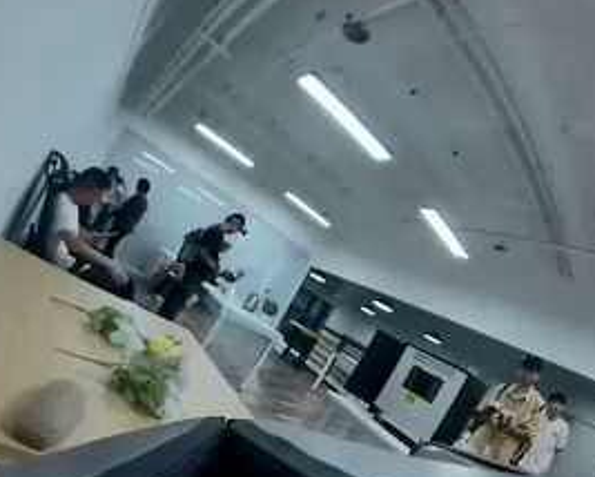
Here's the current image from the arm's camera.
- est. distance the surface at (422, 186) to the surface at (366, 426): 3.89 metres
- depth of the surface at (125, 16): 1.38 metres
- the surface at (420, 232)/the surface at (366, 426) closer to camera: The surface at (366, 426)
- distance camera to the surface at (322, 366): 5.20 metres
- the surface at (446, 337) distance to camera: 5.12 metres
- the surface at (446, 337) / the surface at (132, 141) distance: 5.77 metres
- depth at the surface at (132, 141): 4.73 metres
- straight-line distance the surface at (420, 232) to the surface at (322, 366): 2.68 metres
